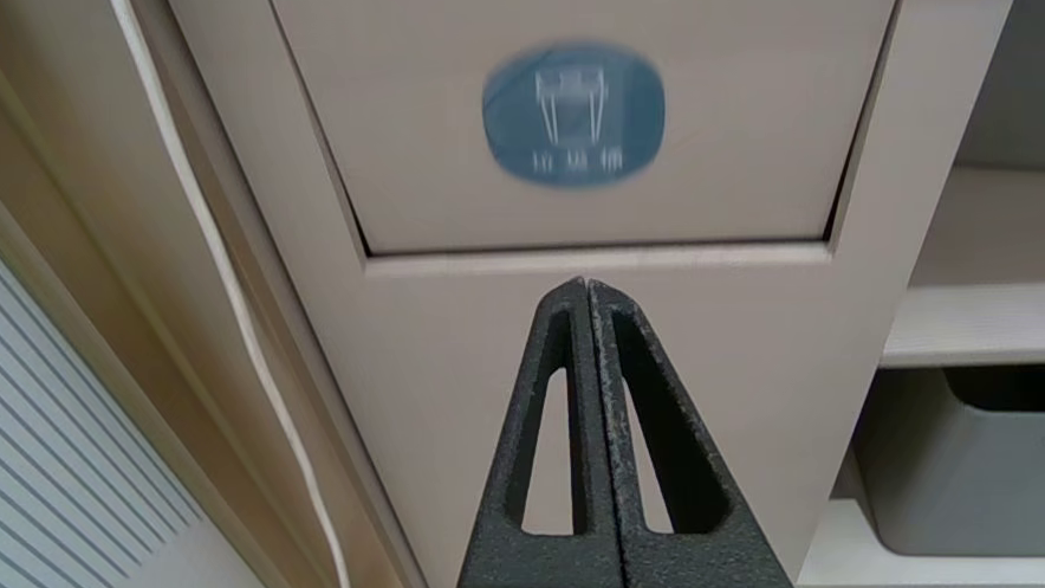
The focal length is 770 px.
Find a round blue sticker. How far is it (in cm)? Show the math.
Pixel: (575, 98)
Edge pixels: (484, 120), (663, 110)
Size in the image = sqrt((663 - 484)**2 + (120 - 110)**2) = 179 px
Real size ~ 10.1 cm
Depth = focal length * real size / size in the image = 770 * 10.1 / 179 = 43.4 cm
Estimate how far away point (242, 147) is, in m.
0.474
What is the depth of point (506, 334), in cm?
56.2
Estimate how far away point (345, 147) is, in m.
0.465
